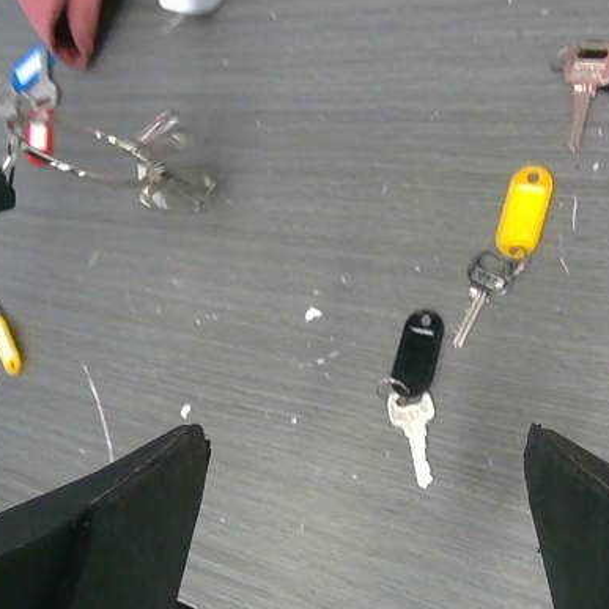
**Question:** Pushed sideways the short way to the frame's border, which border does the yellow-tagged key at 529,194 hit, right or left?
**Answer:** right

**Question:** An arrow in the image starts at the black-tagged key at 417,356 and ends at the yellow-tagged key at 529,194. Ignoring vertical movement, which way does it point, right or left?
**Answer:** right

**Question:** Suppose another picture is butted against this photo's right edge. Is the black-tagged key at 417,356 nearer that shared border than the opposite edge?
**Answer:** yes

